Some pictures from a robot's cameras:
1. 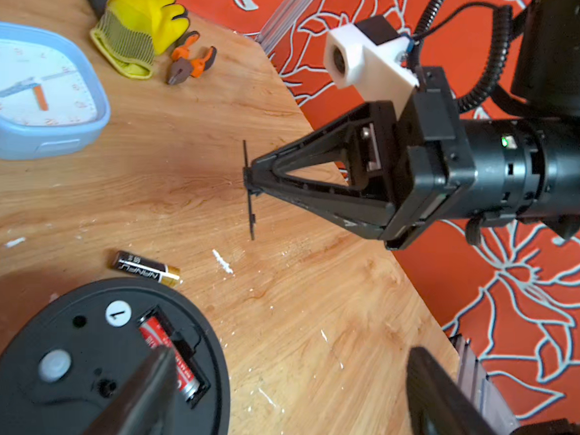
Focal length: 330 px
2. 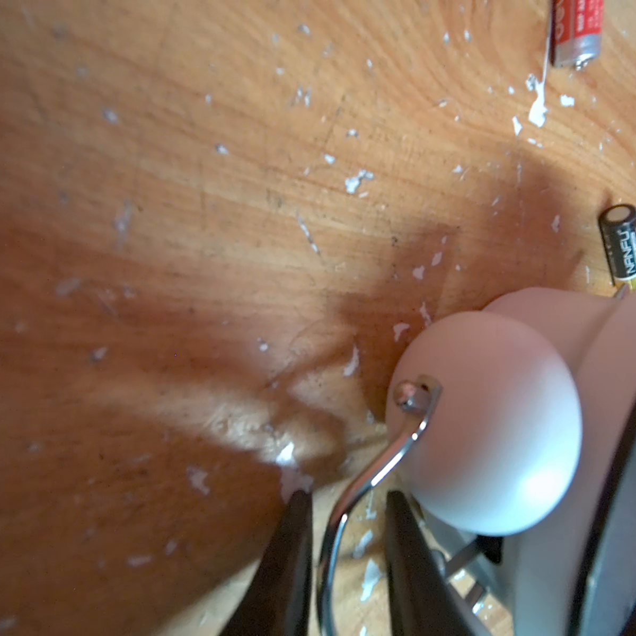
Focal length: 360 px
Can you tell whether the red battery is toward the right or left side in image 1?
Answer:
Left
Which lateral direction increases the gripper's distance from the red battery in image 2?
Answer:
Left
